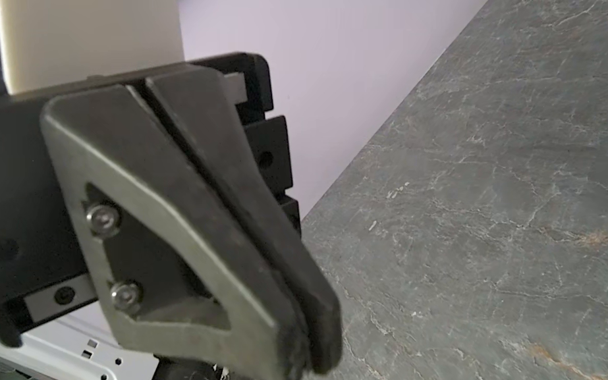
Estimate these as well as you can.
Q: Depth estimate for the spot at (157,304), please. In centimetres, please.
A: roughly 11.8 cm
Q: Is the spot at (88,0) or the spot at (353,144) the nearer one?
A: the spot at (88,0)
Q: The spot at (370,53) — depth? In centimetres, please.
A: roughly 75.9 cm
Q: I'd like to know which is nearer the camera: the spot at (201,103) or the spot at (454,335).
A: the spot at (201,103)
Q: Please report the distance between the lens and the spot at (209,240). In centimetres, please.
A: roughly 8.2 cm
